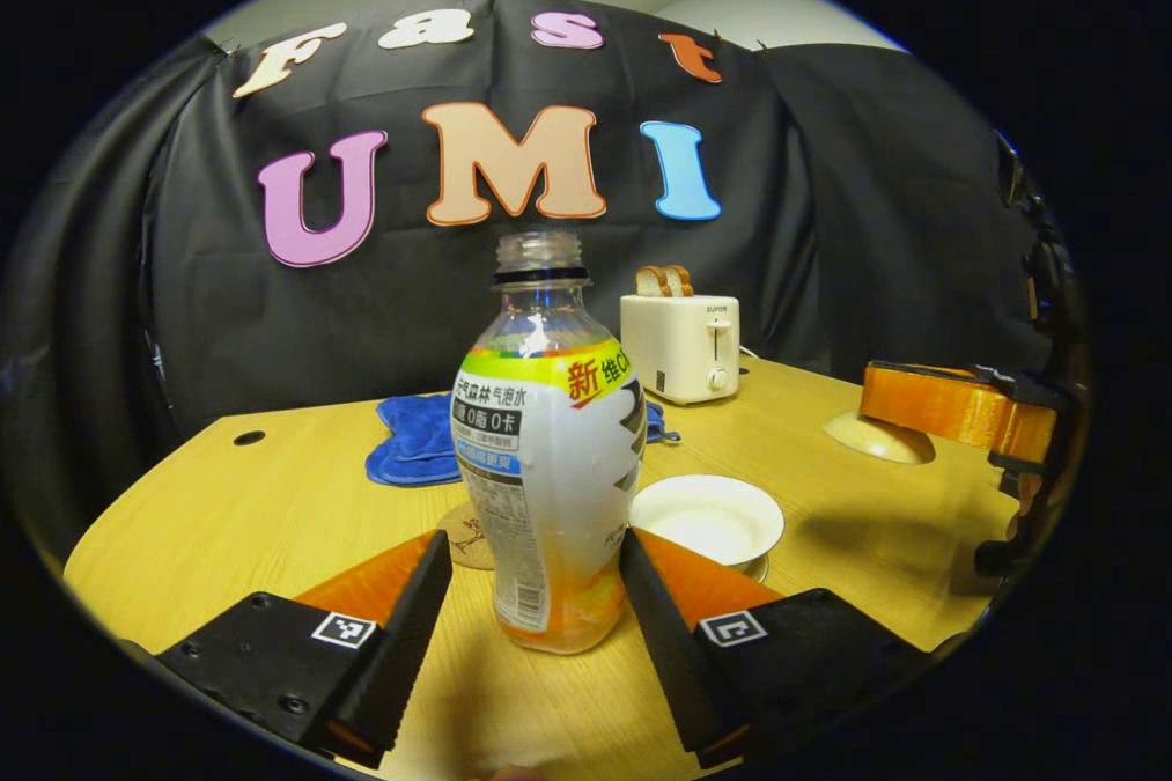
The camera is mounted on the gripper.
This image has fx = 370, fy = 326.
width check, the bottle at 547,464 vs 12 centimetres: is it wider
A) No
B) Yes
A)
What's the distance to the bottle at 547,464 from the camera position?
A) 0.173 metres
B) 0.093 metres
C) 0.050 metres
B)
